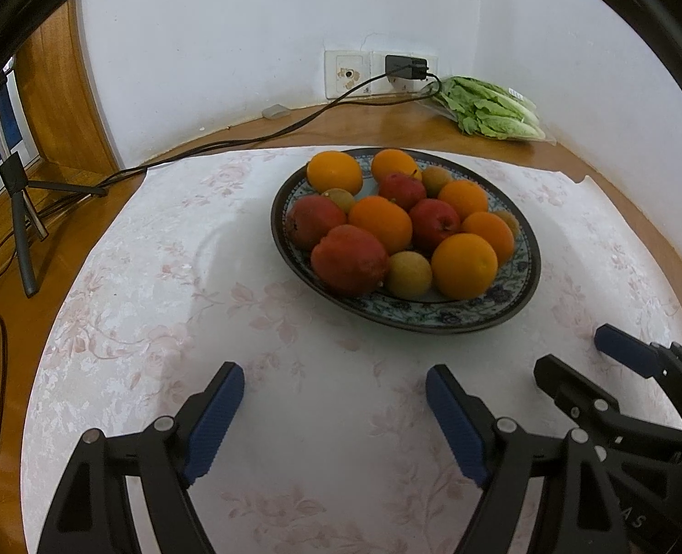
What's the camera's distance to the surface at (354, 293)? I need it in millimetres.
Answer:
It's about 125 millimetres away.
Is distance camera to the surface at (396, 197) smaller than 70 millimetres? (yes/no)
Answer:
No
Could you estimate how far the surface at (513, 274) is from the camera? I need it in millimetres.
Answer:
I'd say 146 millimetres.
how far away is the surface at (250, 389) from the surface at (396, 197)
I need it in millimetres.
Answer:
~131 millimetres
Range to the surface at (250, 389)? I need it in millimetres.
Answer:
It's 112 millimetres away.
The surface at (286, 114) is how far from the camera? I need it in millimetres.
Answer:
Looks like 358 millimetres.
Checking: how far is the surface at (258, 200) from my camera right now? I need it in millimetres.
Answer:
Depth: 202 millimetres.
